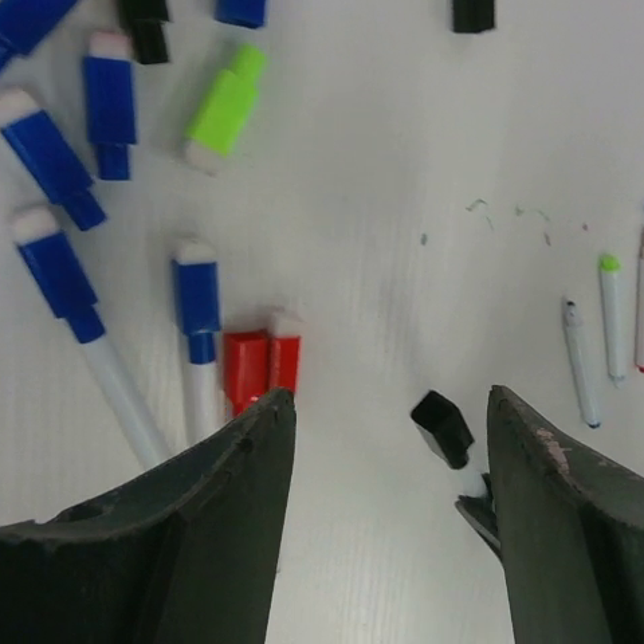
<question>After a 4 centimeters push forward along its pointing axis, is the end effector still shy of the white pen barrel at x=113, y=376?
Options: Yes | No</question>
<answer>No</answer>
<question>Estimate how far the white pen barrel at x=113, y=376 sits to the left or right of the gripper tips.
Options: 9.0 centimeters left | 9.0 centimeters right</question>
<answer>9.0 centimeters left</answer>
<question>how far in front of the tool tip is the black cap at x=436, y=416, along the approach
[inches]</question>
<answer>0.6 inches</answer>
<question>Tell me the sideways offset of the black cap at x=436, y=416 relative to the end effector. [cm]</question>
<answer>1.5 centimeters right</answer>
